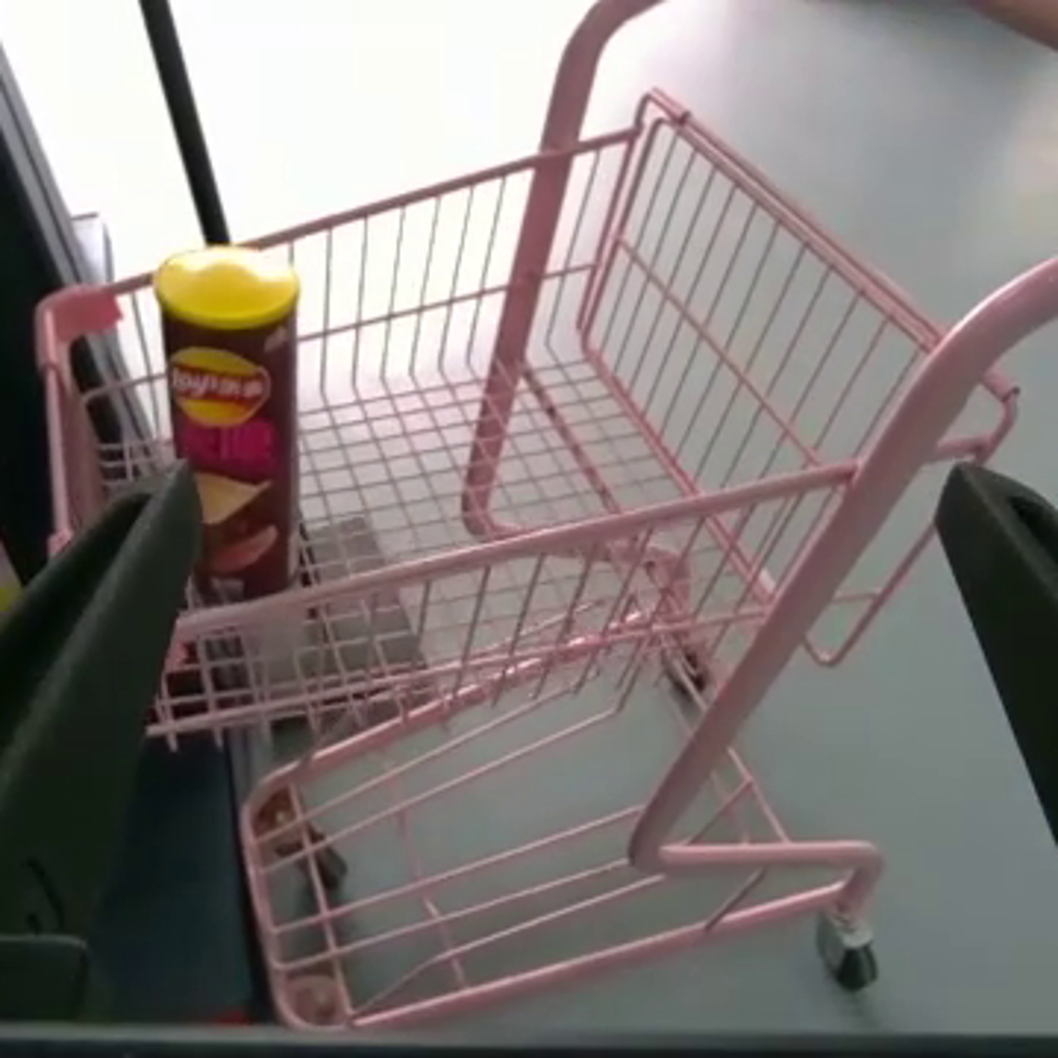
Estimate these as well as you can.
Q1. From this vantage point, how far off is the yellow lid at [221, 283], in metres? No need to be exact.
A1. 0.48 metres

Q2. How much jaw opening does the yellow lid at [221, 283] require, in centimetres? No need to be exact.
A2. 7 centimetres

